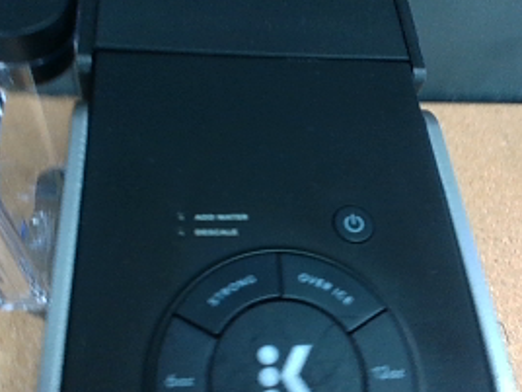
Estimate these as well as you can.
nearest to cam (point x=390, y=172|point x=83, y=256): Point x=83, y=256
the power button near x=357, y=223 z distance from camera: 17 centimetres
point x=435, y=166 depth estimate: 19 centimetres
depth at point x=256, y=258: 16 centimetres
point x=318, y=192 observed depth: 18 centimetres
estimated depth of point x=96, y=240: 16 centimetres
